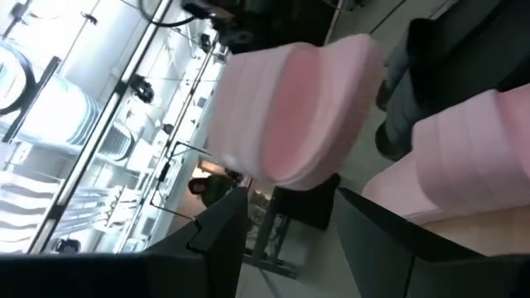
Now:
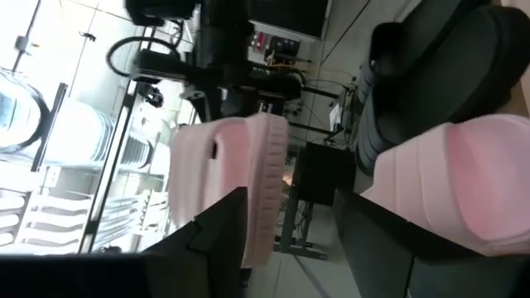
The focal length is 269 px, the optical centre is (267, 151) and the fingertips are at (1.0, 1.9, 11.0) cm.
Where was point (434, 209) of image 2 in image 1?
[487, 161]
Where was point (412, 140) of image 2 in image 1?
[456, 106]
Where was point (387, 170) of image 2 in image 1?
[428, 134]
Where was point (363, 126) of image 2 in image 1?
[394, 104]
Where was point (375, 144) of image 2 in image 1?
[410, 115]
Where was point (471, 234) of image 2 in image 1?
[526, 180]
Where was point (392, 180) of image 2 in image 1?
[435, 142]
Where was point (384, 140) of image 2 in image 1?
[421, 112]
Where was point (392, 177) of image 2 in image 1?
[434, 140]
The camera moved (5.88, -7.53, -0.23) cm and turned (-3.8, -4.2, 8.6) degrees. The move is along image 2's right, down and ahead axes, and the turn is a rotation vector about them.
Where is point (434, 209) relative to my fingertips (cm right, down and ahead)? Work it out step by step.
Match in image 1: (487, 161)
Lens distortion: small
With the camera's turn undone = (487, 161) rotated by (3.8, 4.2, -8.6) degrees = (521, 106)
Disparity in y = 106 - 209 = -103 px
Pixels from centre = 106 - 151 = -45 px
Depth = (focal length * move down - pixels from centre * move ahead) / disparity = (269 * (-7.53) - (-45) * (-0.23)) / (-103) = (-2025.57 - 10.35) / (-103) = -2035.92 / (-103) = 19.8 cm
Right of the camera ≈ 12.4 cm
Down from the camera ≈ 4.4 cm
Offset = (right, down, depth) - fingertips = (12.4, 4.4, 19.8) - (1.0, 1.9, 11.0) = (11.4, 2.5, 8.8) cm
Would closing now pinch that exact spot? no
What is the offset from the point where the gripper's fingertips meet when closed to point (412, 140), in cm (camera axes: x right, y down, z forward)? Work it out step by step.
Match in image 1: (456, 106)
Lens distortion: small
With the camera's turn undone = (456, 106) rotated by (3.8, 4.2, -8.6) degrees = (480, 53)
Disparity in y = 53 - 140 = -87 px
Pixels from centre = 53 - 151 = -98 px
Depth = (focal length * move down - pixels from centre * move ahead) / disparity = (269 * (-7.53) - (-98) * (-0.23)) / (-87) = (-2025.57 - 22.54) / (-87) = -2048.11 / (-87) = 23.5 cm
Right of the camera ≈ 12.8 cm
Down from the camera ≈ -1.0 cm
Offset = (right, down, depth) - fingertips = (12.8, -1.0, 23.5) - (1.0, 1.9, 11.0) = (11.8, -2.9, 12.5) cm
Would closing now pinch that exact spot? no
